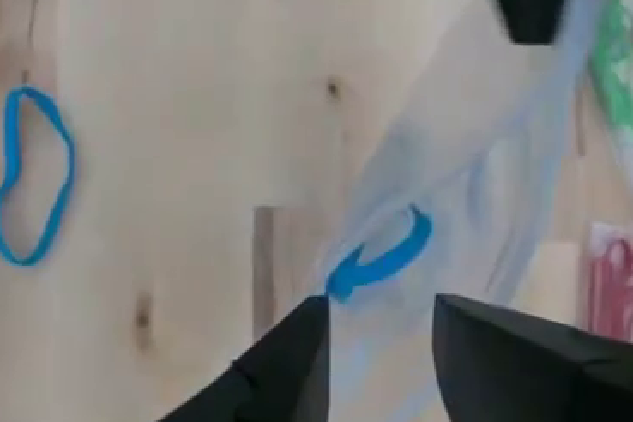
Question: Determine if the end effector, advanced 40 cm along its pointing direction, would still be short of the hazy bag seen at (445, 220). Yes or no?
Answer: no

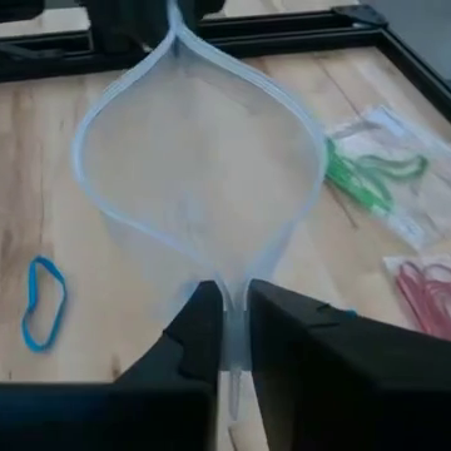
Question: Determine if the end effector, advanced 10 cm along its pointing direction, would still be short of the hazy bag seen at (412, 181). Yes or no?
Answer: yes

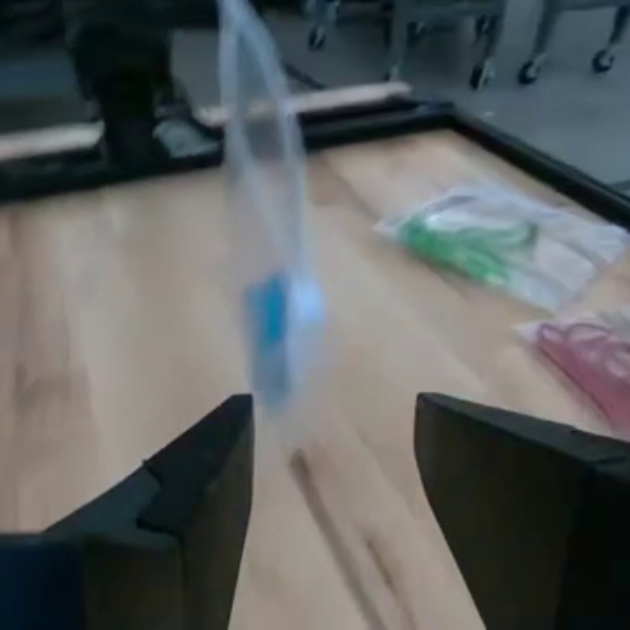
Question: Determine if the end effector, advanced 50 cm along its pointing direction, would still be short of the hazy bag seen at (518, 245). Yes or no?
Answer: no

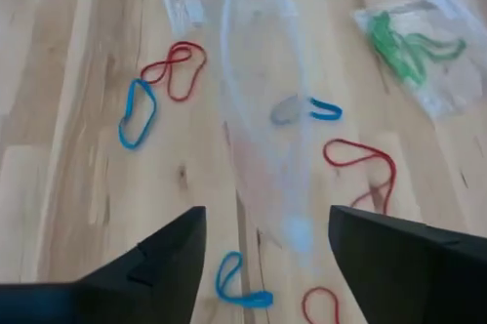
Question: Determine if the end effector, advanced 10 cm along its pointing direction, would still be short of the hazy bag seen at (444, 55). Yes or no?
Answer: yes

